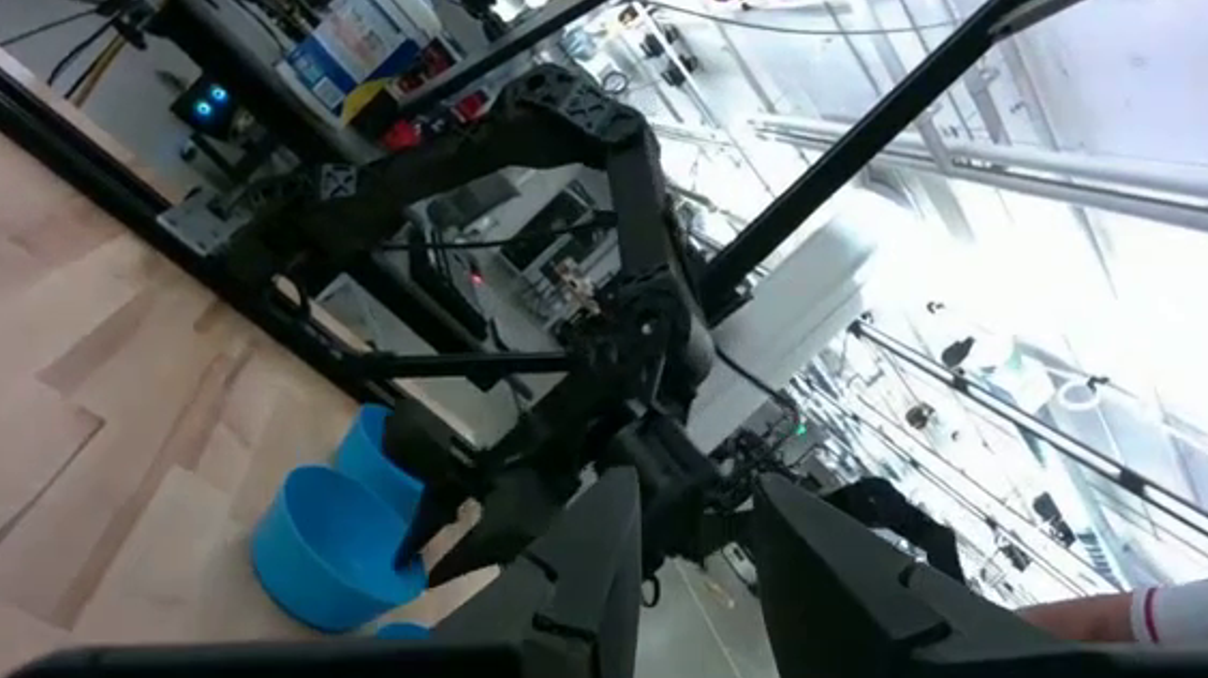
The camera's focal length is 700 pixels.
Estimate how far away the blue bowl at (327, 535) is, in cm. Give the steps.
Actual size ≈ 9.5 cm
Edge pixels: (267, 511), (404, 602)
Size in the image = √((404 − 267)² + (602 − 511)²) = 164 px
Depth = focal length × actual size ÷ size in the image = 700 × 9.5 ÷ 164 = 40.5 cm
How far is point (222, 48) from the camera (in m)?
0.706
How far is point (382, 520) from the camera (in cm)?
45.7
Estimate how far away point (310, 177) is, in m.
0.653
